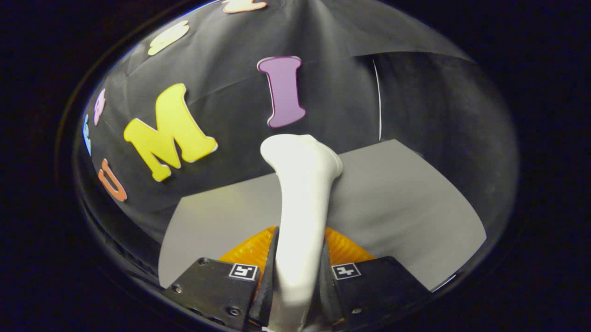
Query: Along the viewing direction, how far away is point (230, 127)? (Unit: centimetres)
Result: ~44 cm
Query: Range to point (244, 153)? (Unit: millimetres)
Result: ~510 mm
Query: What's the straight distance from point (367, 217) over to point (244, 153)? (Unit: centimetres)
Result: ~46 cm
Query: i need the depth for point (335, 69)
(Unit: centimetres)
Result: ~37 cm
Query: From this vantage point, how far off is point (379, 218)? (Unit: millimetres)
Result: ~139 mm
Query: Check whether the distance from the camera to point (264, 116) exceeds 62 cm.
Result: nope
